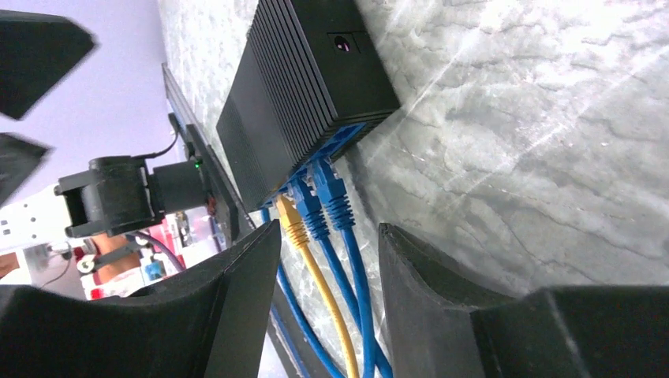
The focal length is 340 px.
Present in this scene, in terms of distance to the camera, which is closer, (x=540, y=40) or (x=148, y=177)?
(x=540, y=40)

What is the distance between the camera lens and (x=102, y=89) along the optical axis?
585 mm

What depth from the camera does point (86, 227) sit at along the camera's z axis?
1.186 ft

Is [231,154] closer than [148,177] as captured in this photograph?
Yes

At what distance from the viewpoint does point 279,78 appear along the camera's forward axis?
14.4 centimetres

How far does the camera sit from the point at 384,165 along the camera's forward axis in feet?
0.470

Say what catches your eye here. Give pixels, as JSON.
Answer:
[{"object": "yellow plug", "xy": [293, 221]}]

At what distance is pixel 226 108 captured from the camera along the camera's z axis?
208mm

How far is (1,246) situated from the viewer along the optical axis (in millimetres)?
357

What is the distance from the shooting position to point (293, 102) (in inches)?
5.45

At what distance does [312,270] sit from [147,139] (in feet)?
2.050

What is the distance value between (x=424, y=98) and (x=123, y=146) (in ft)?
2.330

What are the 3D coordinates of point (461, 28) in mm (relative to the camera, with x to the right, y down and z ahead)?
(35, -46, 98)

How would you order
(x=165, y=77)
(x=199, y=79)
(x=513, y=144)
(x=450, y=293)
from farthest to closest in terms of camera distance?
(x=165, y=77) > (x=199, y=79) > (x=513, y=144) > (x=450, y=293)

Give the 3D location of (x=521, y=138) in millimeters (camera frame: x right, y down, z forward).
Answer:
(48, -13, 91)

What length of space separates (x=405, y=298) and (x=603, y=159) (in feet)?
0.182

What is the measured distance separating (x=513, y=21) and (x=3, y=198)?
0.551ft

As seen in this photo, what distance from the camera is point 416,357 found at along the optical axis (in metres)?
0.074
